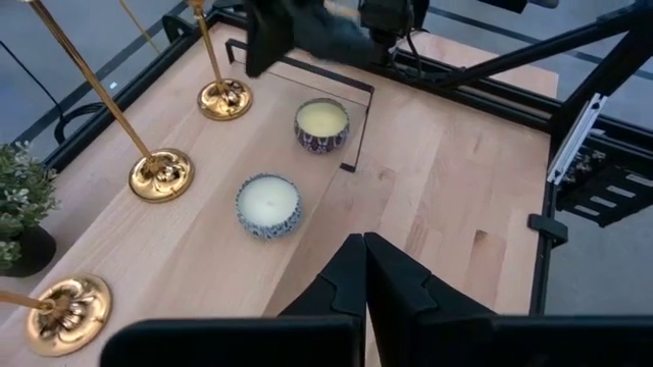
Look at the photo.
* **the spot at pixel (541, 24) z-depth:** 2.3 m
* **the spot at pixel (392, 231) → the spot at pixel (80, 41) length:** 2.4 m
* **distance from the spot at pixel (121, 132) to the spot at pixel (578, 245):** 1.8 m
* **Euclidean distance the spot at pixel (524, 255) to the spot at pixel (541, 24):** 2.5 m
